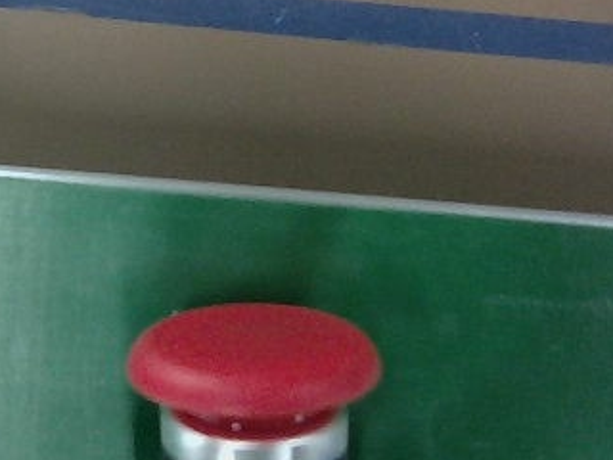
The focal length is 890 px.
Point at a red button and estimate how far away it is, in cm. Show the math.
Location: (238, 368)
Endpoints: (129, 370), (378, 370)
Apparent size = 378 - 129 = 249 px
True size ≈ 4.0 cm
Depth = focal length · true size / apparent size = 890 · 4.0 / 249 = 14.3 cm
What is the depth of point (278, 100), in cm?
22.5
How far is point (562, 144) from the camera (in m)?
0.22
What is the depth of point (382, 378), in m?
0.16
